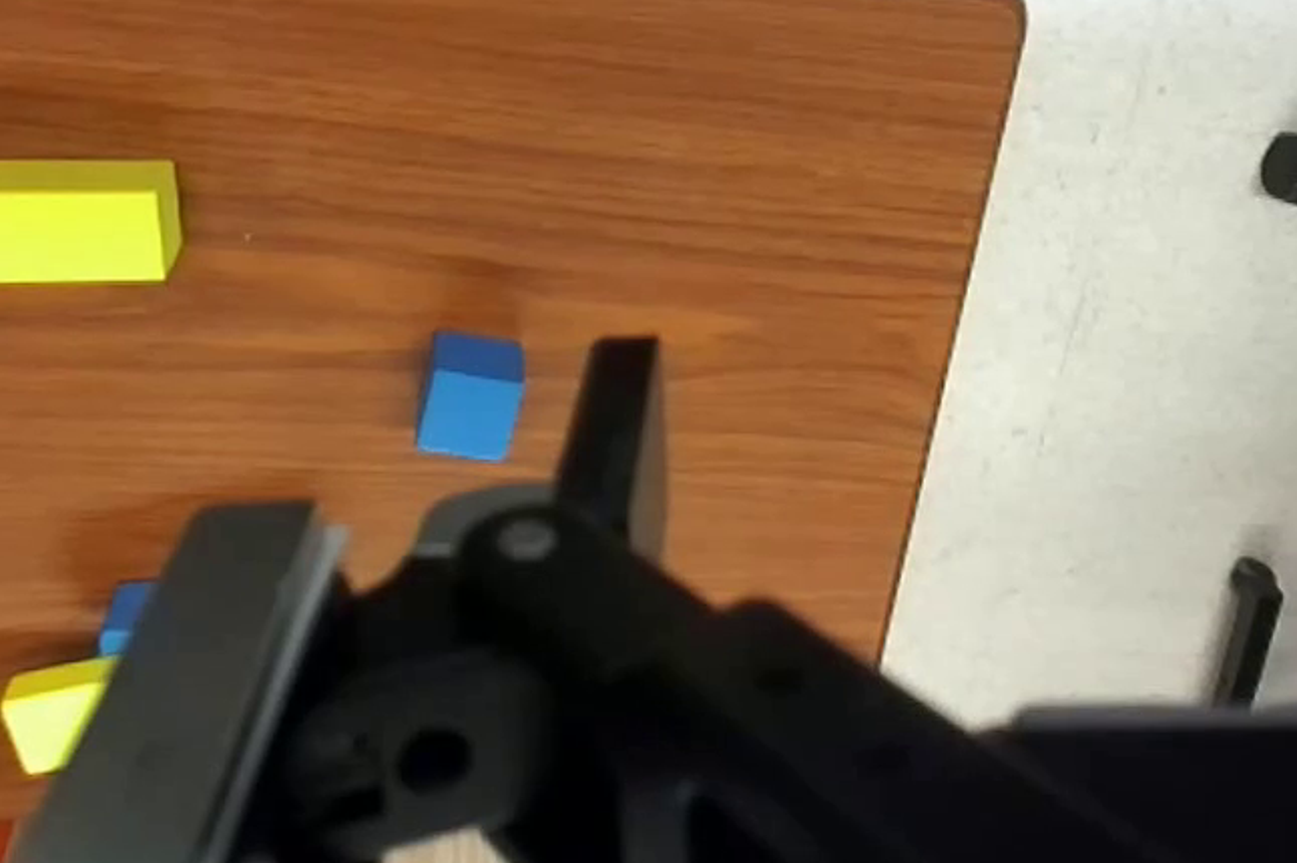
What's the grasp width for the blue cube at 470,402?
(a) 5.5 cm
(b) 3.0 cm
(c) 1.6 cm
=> (b)
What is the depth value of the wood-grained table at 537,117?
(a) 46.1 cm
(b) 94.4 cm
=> (a)
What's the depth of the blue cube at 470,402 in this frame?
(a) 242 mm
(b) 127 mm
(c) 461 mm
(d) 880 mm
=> (c)
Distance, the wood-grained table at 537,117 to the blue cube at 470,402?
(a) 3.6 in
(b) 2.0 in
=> (a)
